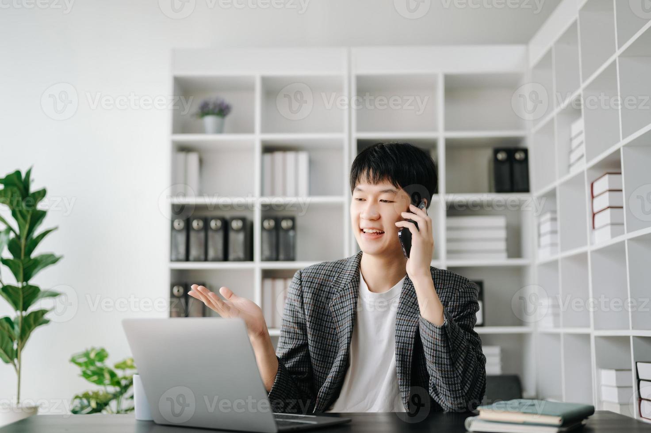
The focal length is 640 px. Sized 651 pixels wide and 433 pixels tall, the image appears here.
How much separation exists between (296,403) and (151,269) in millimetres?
2292

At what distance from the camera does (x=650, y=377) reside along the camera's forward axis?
83.8 inches

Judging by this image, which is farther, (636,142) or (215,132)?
(215,132)

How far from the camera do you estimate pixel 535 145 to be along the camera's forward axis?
11.2 feet

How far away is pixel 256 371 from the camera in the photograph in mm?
1019

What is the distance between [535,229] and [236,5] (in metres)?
2.18

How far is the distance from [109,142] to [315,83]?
4.14ft

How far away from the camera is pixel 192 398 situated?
43.8 inches

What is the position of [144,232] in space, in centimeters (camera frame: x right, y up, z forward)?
(-105, -9, 370)

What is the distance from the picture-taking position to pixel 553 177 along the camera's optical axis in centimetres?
326

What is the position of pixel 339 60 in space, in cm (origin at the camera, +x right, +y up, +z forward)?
(8, 85, 350)

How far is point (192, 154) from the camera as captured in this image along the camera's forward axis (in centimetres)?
356

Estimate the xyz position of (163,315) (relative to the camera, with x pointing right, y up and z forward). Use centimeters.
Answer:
(-89, -54, 351)

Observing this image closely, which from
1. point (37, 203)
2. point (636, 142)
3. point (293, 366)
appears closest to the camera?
point (293, 366)

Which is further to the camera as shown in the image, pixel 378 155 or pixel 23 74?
pixel 23 74

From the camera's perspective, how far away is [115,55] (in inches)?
151

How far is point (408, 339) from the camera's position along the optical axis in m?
1.60

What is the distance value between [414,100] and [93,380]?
7.66ft

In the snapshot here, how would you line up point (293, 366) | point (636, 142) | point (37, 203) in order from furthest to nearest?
point (37, 203) > point (636, 142) > point (293, 366)

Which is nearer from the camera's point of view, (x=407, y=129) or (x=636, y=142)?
(x=636, y=142)

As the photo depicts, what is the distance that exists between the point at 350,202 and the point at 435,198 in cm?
46

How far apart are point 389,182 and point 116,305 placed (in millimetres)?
2417

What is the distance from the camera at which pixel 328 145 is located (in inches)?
142
